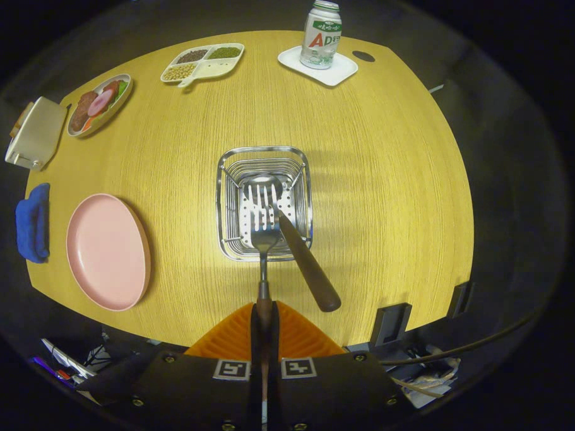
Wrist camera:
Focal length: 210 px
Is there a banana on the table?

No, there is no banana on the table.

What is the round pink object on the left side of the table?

A pink plate

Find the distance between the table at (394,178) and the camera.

approximately 29 centimeters

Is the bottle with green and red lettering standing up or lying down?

The bottle is standing upright.

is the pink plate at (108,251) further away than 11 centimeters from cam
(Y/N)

Y

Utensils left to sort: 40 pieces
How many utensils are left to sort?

There are 40 pieces left to sort.

